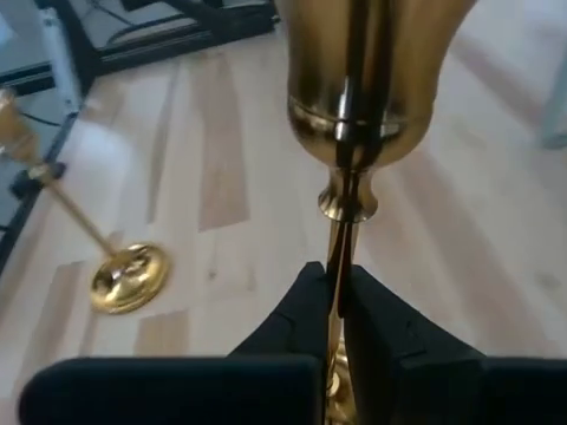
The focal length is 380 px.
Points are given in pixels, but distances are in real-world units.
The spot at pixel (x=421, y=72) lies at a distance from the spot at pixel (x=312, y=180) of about 11.0 in.
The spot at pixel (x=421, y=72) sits 2.7 in from the camera.
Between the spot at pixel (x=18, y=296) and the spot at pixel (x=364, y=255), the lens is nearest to the spot at pixel (x=364, y=255).
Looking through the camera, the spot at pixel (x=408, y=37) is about 2.5 in away.
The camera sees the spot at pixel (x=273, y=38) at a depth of 23.3 in.
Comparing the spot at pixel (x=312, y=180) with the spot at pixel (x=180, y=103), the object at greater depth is the spot at pixel (x=180, y=103).
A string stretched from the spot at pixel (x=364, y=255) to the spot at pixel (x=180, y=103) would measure 13.6 in.
